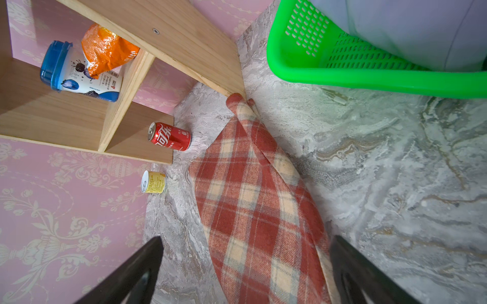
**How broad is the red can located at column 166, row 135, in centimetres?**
Close to 6.1 centimetres.

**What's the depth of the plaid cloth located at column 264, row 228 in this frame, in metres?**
I'd say 0.281 metres.

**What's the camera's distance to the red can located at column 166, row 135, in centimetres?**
Roughly 50.2 centimetres.

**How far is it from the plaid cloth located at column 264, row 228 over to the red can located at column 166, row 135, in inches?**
approx 14.8 inches

